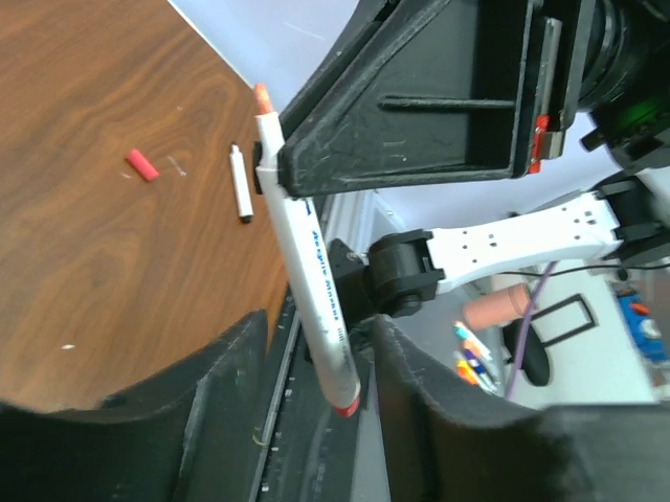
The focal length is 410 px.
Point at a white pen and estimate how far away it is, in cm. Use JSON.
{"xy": [294, 217], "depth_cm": 11.1}
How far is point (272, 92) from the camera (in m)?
0.658
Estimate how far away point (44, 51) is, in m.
0.359
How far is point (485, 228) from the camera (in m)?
0.447
